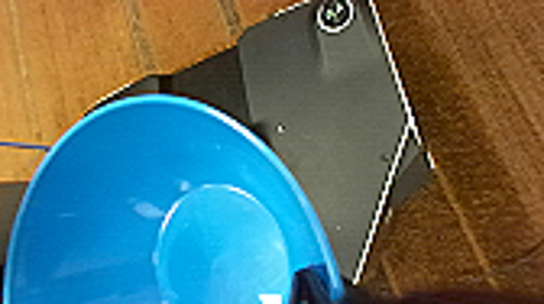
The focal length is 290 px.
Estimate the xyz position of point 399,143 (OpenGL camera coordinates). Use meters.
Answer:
(0.165, 0.010, -0.377)

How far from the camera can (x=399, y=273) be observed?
635 millimetres

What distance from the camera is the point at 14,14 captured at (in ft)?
4.260

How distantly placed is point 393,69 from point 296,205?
337mm

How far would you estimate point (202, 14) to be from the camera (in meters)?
0.889

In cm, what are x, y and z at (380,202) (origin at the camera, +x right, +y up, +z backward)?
(13.9, -6.4, -37.4)

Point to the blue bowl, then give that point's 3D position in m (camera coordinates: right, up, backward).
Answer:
(163, 218), at (-0.071, -0.044, -0.193)

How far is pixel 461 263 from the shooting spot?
1.959ft

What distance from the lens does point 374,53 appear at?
416 mm

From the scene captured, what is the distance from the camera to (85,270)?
171 millimetres

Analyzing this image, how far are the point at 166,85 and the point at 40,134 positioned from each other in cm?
90.8

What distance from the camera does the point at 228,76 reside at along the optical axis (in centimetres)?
54.9

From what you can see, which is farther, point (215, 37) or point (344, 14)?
point (215, 37)

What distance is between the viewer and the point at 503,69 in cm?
59.1

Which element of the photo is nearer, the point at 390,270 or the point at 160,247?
the point at 160,247

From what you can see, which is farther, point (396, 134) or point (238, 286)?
point (396, 134)

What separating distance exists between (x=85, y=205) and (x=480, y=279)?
70.7 centimetres

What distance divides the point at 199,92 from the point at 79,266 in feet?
1.444
